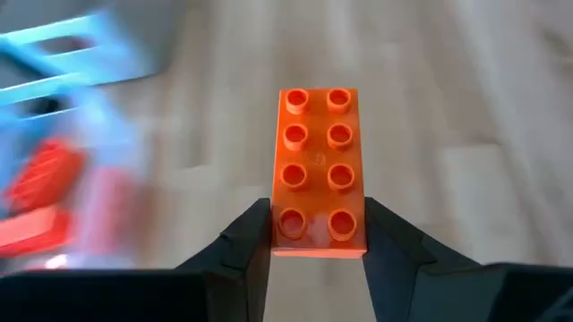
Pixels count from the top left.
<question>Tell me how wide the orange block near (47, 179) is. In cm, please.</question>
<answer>4.2 centimeters</answer>
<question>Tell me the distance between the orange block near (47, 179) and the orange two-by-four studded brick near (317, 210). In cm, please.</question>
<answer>26.9 centimeters</answer>
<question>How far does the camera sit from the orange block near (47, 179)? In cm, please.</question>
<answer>25.0 centimeters</answer>
